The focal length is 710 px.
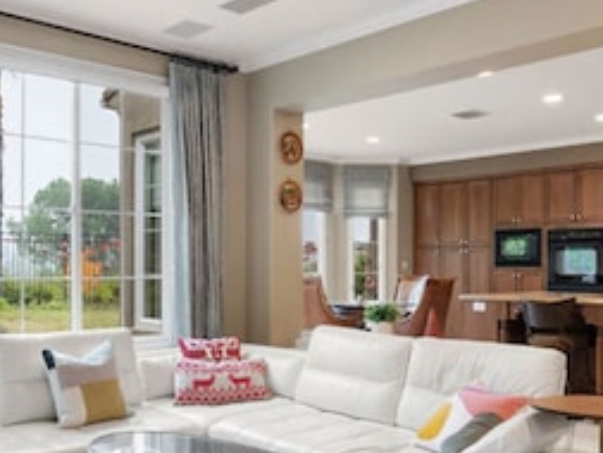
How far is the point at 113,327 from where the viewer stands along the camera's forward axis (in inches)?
199

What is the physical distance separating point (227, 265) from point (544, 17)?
290 cm

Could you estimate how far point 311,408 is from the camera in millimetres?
4062

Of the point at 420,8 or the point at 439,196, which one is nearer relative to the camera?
the point at 420,8

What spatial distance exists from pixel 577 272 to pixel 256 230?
467 cm

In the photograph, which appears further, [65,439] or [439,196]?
[439,196]

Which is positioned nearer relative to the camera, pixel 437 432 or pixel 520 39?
pixel 437 432

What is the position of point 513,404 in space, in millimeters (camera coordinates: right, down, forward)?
(921, 771, 2994)

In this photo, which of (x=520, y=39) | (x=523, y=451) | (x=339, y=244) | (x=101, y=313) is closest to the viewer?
(x=523, y=451)

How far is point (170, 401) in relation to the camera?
170 inches

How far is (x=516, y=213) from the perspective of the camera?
904 centimetres

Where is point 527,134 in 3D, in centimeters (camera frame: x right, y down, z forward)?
(262, -104, 815)

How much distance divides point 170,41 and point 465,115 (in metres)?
3.26

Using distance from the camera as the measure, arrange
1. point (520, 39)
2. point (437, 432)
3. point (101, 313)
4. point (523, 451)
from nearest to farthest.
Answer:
point (523, 451)
point (437, 432)
point (520, 39)
point (101, 313)

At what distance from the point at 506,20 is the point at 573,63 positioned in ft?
5.47

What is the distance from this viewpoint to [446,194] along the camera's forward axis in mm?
9879

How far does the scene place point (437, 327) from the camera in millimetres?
6804

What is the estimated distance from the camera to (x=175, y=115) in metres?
5.21

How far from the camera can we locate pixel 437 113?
276 inches

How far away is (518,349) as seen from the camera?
343 cm

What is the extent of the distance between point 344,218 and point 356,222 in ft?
0.76

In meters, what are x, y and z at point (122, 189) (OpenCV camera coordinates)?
(-1.28, -0.25, 5.18)

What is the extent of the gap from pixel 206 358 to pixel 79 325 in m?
1.06
